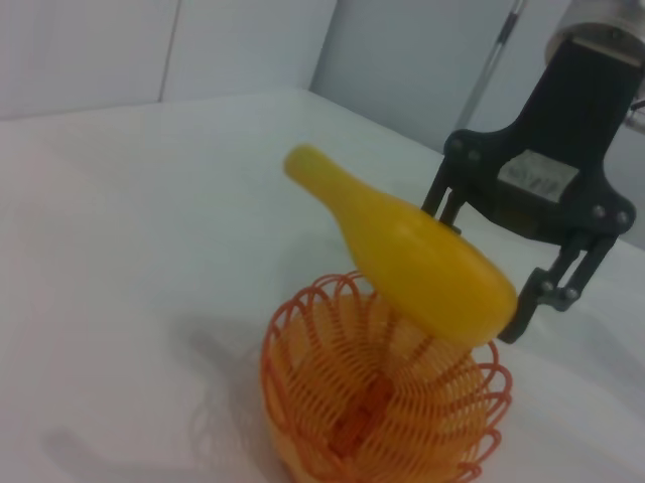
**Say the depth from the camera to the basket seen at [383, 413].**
34 cm

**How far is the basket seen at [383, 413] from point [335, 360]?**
4 cm

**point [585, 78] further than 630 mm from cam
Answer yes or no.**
no

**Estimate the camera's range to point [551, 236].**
32 cm

